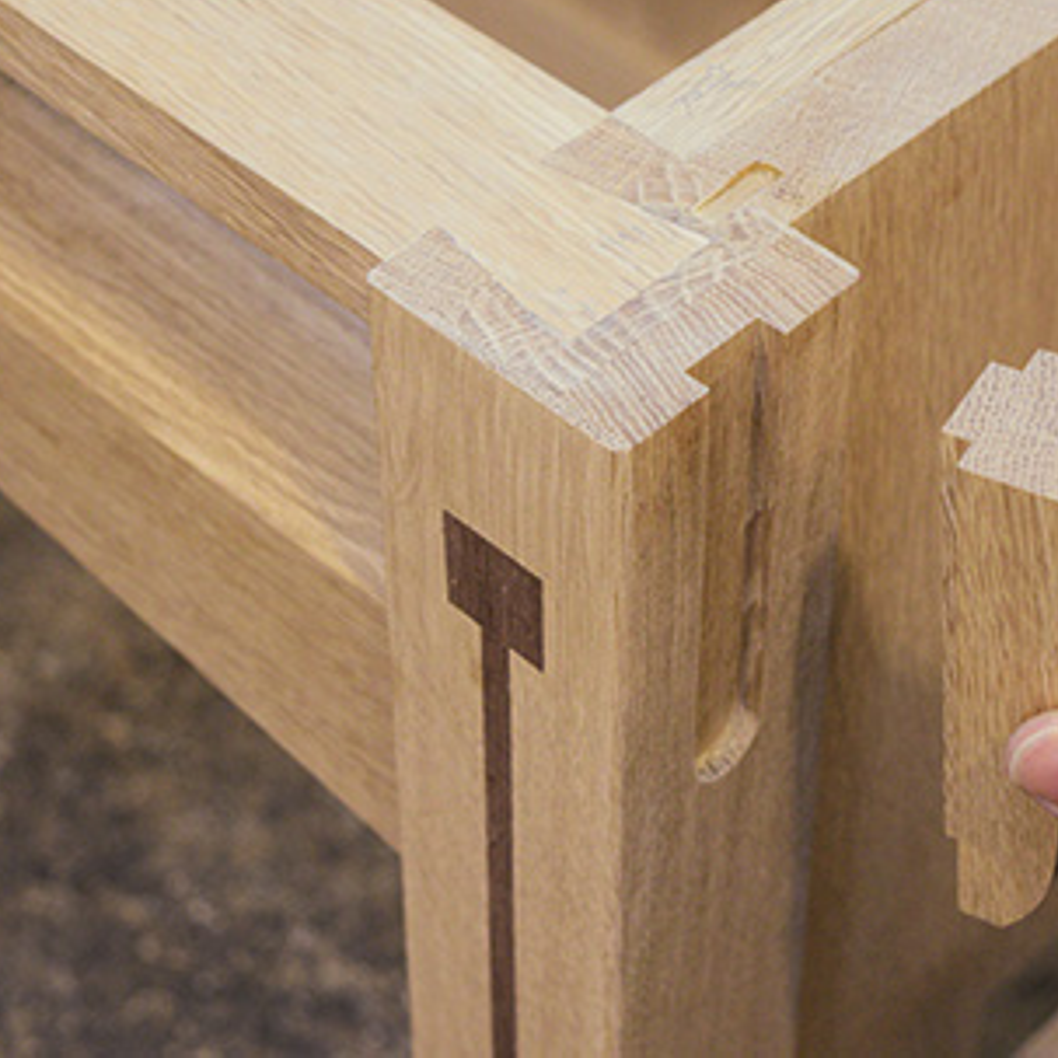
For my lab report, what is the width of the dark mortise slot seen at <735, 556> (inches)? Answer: ~0.5 inches
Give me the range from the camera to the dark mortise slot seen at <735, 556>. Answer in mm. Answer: ~676 millimetres
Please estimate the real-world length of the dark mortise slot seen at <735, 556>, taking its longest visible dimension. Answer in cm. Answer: ~9.2 centimetres
